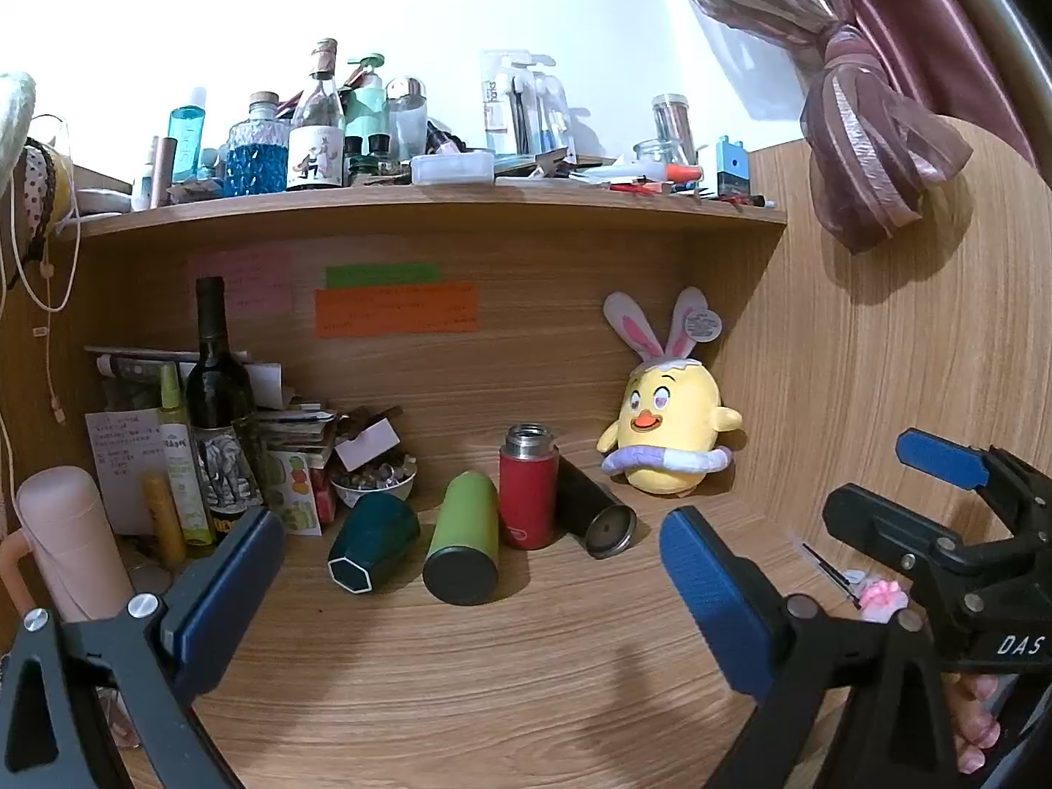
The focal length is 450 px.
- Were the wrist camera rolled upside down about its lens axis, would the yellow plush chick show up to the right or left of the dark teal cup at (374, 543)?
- left
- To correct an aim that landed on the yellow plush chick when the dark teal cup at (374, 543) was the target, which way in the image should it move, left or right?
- left
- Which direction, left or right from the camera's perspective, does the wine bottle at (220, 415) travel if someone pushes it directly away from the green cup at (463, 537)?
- left
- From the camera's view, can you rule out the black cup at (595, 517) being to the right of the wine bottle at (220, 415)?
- no
